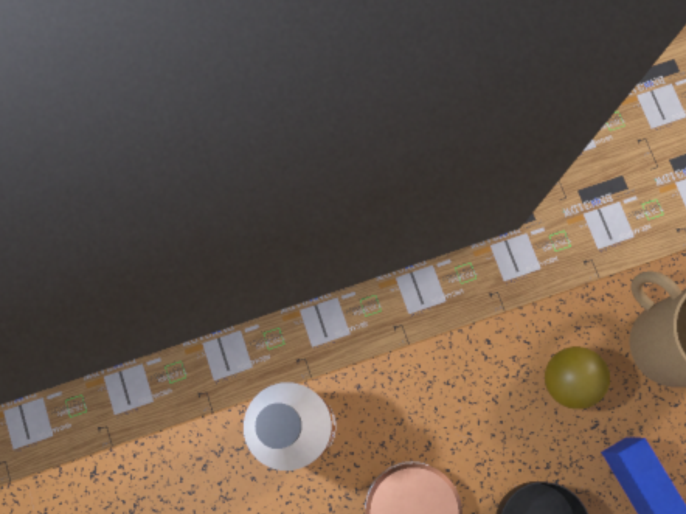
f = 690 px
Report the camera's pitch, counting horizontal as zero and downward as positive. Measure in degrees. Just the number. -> 76
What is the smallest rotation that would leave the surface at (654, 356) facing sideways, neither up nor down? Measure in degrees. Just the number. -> 2
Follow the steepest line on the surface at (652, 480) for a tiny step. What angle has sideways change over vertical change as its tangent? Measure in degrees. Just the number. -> 90
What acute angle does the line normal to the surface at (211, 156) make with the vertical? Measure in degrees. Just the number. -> 90
